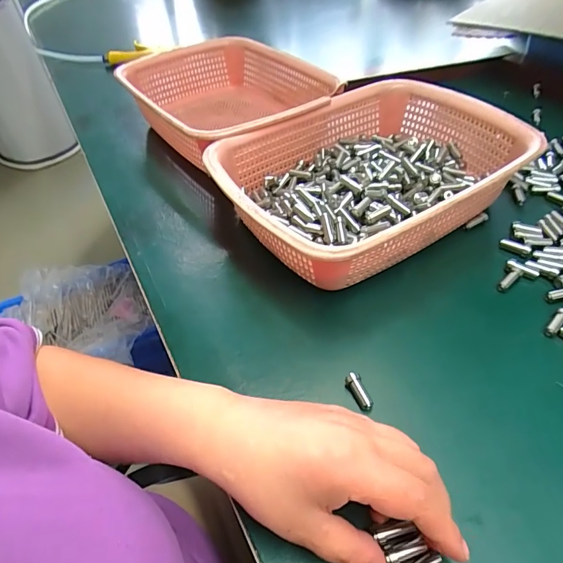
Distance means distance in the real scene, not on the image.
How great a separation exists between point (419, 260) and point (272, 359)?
17.0cm

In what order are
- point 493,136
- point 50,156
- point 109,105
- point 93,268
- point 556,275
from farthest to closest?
point 50,156, point 93,268, point 109,105, point 493,136, point 556,275

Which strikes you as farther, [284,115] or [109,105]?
[109,105]

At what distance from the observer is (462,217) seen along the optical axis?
0.396 m

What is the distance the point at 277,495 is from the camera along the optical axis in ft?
0.681

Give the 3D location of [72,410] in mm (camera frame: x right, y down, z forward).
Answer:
(-130, 80, 258)

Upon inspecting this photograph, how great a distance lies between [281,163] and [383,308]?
220mm

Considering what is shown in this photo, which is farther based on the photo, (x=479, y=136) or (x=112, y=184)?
(x=112, y=184)

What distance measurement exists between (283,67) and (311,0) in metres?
0.635

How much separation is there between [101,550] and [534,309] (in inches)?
13.67

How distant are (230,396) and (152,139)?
492 millimetres

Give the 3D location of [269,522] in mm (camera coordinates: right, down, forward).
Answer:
(-6, 124, 214)

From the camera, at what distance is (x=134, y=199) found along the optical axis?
0.511 metres

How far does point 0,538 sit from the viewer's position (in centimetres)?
16.3

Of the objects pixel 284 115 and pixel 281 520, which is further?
pixel 284 115

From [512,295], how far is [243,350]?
23.6 centimetres

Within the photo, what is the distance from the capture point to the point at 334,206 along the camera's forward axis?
0.386 metres

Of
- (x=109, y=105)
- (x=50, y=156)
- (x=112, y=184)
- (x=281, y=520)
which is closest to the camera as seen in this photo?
(x=281, y=520)

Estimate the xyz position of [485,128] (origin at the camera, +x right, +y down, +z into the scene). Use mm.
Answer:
(215, -161, 439)

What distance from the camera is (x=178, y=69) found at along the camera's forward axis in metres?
0.676

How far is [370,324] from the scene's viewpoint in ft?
1.124

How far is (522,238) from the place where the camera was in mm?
394

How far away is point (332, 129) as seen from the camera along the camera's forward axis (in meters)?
0.491
